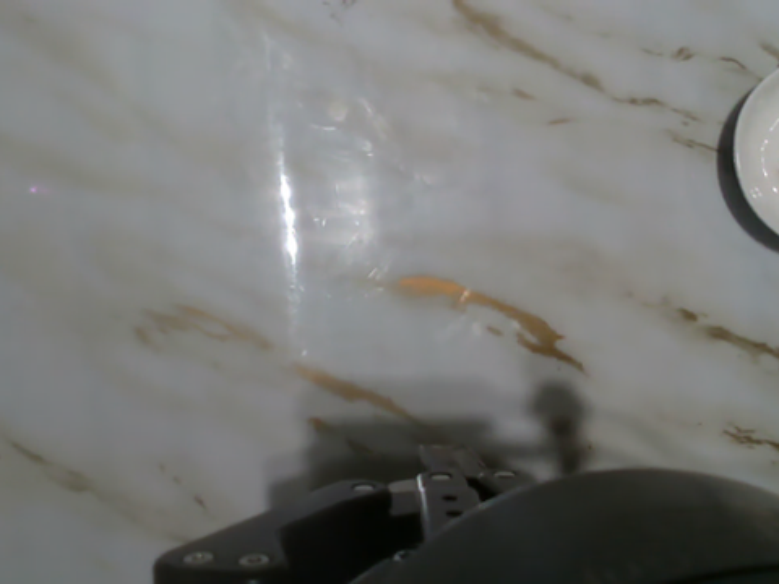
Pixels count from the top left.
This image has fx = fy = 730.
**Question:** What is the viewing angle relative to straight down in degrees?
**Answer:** 6

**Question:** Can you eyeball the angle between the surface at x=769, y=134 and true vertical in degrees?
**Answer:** 82

